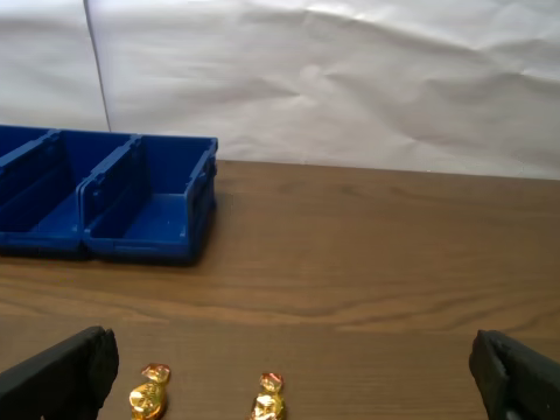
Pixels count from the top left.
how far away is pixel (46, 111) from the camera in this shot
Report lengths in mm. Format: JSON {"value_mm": 588}
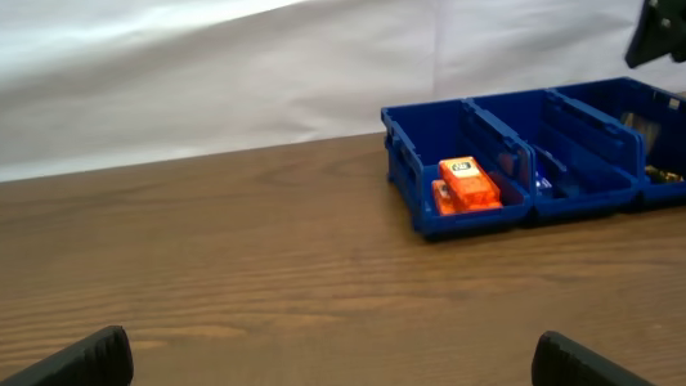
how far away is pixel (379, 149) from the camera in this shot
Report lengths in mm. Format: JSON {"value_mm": 579}
